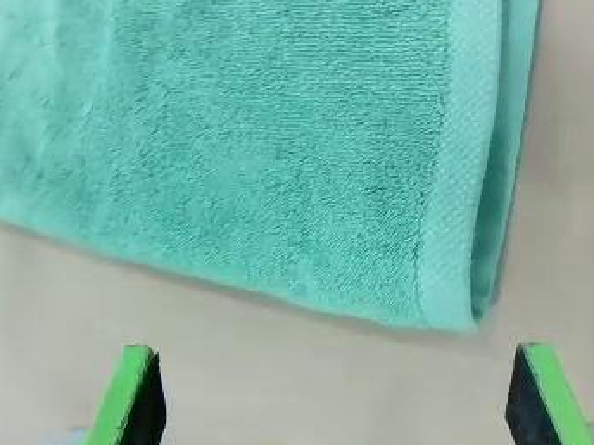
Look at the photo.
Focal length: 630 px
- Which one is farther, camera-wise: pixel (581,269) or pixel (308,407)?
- Pixel (308,407).
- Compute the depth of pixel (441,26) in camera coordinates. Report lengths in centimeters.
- 20.0cm.
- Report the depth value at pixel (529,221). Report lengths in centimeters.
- 20.5cm.
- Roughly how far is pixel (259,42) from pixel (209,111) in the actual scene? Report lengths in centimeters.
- 3.6cm.
